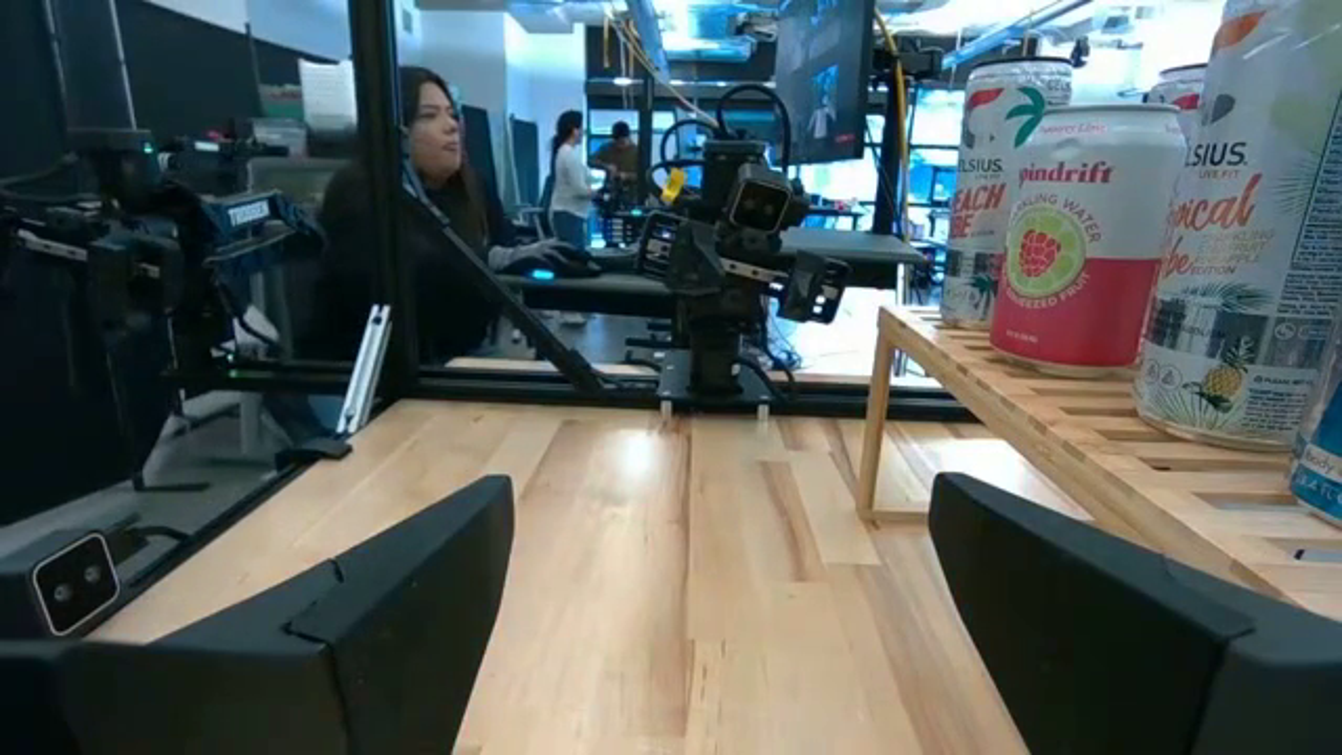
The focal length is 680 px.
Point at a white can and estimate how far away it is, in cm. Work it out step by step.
Pixel: (1101, 156)
Opposite edges: (1051, 372), (1111, 106)
Span in the image = sqrt((1111 - 1051)^2 + (372 - 106)^2) = 273 px
Real span: about 12.0 cm
Distance = focal length * real span / span in the image = 680 * 12.0 / 273 = 29.9 cm
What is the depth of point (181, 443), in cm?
273.7
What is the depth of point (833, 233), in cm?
141.9
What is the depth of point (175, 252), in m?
0.621
